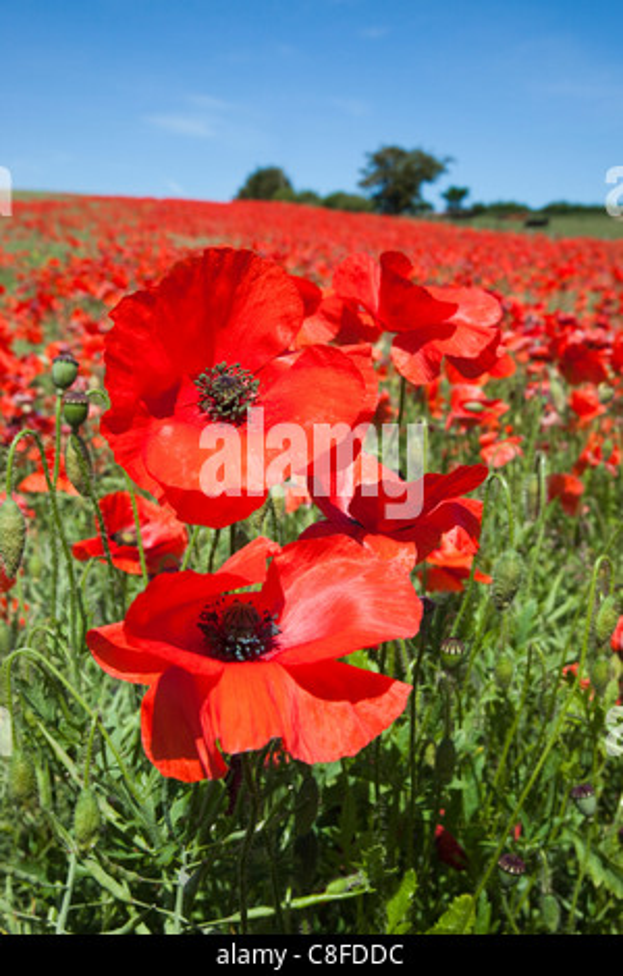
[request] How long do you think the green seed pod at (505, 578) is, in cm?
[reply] 2.0 centimetres
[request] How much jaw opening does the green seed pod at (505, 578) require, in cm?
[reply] 0.9 centimetres
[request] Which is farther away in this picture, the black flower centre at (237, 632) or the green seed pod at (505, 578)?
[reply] the green seed pod
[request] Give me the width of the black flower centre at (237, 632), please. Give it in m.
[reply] 0.019 metres
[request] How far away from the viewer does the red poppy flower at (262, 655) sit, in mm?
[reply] 316 millimetres
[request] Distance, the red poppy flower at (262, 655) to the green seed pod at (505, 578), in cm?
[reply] 10.7 centimetres
